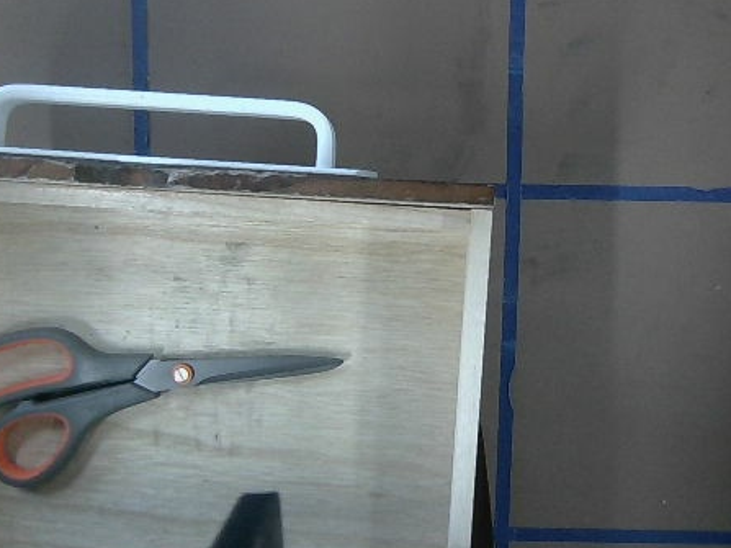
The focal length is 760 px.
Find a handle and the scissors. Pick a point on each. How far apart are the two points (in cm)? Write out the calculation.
Handle: at (17, 365), depth: about 38.7 cm
Scissors: at (61, 385), depth: about 38.4 cm
Offset across the image: about 2.6 cm
Depth offset = 38.7 - 38.4 = 0.3 cm
Straight-line distance = sqrt(offset across the image^2 + depth offset^2) = sqrt(2.6^2 + 0.3^2) = 2.6 cm
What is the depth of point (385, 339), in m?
0.392
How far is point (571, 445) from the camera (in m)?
0.522
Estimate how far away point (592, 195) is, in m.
0.502
